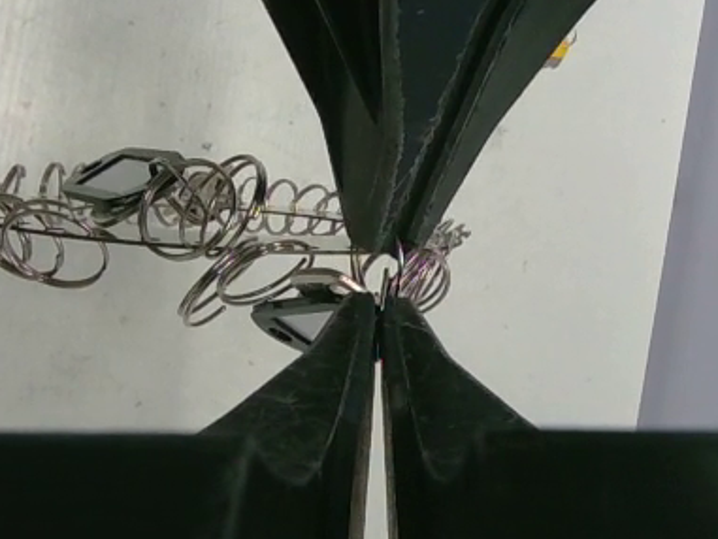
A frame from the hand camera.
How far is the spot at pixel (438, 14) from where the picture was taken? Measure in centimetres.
9.3 cm
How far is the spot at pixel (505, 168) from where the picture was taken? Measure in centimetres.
51.7 cm
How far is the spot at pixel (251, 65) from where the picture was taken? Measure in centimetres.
38.1 cm
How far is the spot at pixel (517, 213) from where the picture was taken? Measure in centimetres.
53.4 cm
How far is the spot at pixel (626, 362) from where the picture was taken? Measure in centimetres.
66.0 cm
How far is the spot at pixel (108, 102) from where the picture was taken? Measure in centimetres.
33.9 cm
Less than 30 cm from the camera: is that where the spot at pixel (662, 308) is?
no
